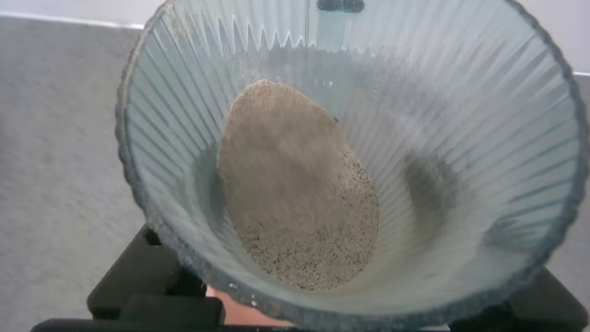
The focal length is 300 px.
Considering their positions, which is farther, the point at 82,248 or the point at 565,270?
the point at 565,270

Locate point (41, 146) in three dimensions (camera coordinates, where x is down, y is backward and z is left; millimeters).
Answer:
(-26, -332, 283)

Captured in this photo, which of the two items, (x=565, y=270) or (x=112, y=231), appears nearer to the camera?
(x=112, y=231)

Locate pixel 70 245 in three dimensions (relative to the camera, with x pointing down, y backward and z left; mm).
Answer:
(77, -298, 224)

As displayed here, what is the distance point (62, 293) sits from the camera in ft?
0.923

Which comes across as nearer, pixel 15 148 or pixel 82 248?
pixel 82 248

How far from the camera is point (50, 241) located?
0.297 metres

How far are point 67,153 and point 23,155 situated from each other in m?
0.045

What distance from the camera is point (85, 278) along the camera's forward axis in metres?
0.289

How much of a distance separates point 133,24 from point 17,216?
273 millimetres

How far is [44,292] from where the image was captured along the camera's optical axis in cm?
28.0

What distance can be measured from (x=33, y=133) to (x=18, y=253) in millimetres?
135

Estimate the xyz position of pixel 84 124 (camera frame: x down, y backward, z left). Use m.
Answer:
(-0.052, -0.348, 0.245)

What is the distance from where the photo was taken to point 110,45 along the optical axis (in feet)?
1.296

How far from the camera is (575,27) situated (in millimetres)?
408

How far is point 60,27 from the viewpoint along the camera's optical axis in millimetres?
397

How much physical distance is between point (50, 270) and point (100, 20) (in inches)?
12.58

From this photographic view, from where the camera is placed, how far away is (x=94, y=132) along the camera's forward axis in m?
0.346

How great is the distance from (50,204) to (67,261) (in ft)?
0.215

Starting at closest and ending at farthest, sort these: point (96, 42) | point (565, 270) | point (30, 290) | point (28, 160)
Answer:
1. point (30, 290)
2. point (28, 160)
3. point (565, 270)
4. point (96, 42)

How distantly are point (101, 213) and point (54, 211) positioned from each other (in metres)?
0.047

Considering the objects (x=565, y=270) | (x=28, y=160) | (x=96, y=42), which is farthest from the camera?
(x=96, y=42)

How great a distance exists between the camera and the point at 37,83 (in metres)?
0.361
